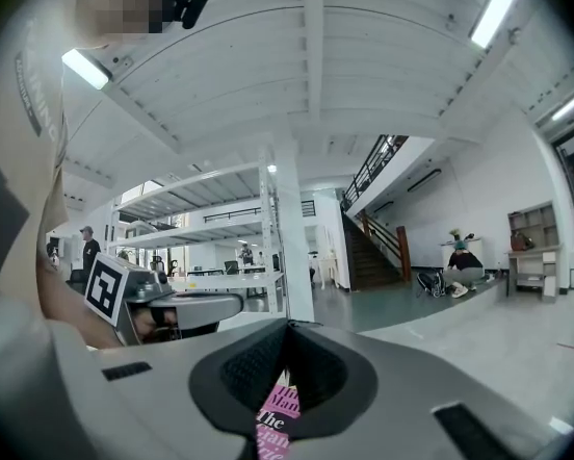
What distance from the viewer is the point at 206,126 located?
175.4cm

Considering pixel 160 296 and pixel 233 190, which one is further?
pixel 233 190

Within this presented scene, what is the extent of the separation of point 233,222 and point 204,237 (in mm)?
746

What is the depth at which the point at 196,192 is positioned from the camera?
55.53 inches

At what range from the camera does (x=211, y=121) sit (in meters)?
1.698

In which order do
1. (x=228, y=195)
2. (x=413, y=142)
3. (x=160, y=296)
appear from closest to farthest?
(x=160, y=296), (x=228, y=195), (x=413, y=142)

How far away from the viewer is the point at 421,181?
9.990ft

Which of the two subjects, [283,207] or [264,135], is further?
[264,135]

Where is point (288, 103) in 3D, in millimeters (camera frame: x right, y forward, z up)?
(19, 1626, 1537)

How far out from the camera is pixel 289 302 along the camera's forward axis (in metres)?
1.372

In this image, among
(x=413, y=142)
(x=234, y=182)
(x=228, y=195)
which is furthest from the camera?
(x=413, y=142)

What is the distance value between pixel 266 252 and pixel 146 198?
141.1 cm

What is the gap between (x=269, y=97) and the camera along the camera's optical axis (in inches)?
59.64

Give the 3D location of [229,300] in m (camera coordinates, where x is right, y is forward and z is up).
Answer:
(-0.068, 0.167, -0.082)

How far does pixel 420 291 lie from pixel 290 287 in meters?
2.468

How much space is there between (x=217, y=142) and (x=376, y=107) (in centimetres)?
217.2

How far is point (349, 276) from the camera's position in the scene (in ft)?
10.432

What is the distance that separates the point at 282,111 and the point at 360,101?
0.996 m

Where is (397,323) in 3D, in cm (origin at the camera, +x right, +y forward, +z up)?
(125.8, 138.6, -104.1)

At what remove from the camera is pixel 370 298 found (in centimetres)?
244.8

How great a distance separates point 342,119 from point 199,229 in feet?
6.861

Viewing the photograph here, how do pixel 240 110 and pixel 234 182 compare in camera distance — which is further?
pixel 240 110

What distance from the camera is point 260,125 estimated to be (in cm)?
181.0
